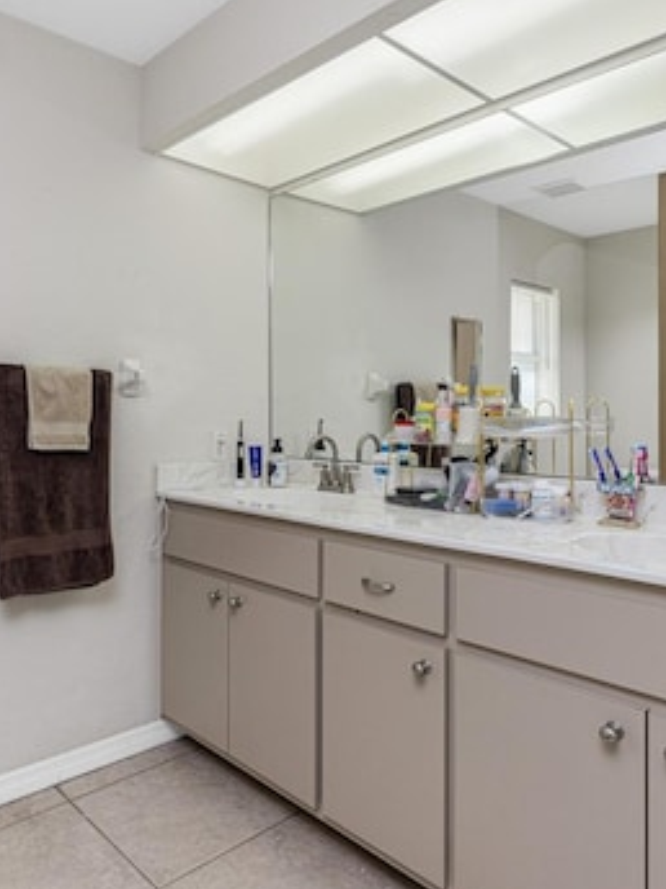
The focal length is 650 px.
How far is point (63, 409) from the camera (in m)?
2.080
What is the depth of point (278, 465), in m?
2.680
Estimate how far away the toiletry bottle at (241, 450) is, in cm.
267.0
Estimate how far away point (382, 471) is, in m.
2.410
